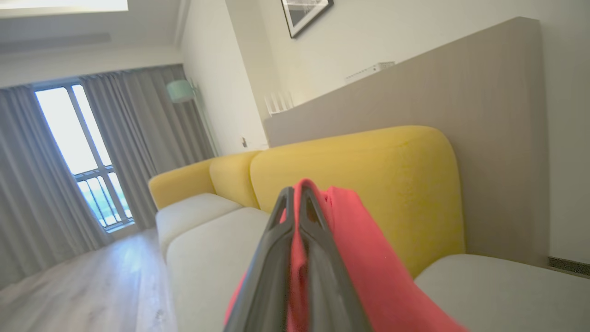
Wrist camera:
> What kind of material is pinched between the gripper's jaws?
Fabric
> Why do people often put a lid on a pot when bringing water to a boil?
A lid traps heat, so the water boils sooner.
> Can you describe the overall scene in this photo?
A gripper holds a piece of pinkish-red cloth in front of a yellow sofa with pale seat cushions. Behind the sofa are a wood-toned partition and a light wall with a framed picture, while a window with grey curtains and a lamp stand on the left. The view is tilted, and the floor looks like light wood.
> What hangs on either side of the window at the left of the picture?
Curtains
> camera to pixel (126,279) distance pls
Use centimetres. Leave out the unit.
172
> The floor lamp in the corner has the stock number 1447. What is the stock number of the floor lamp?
Stock number 1447
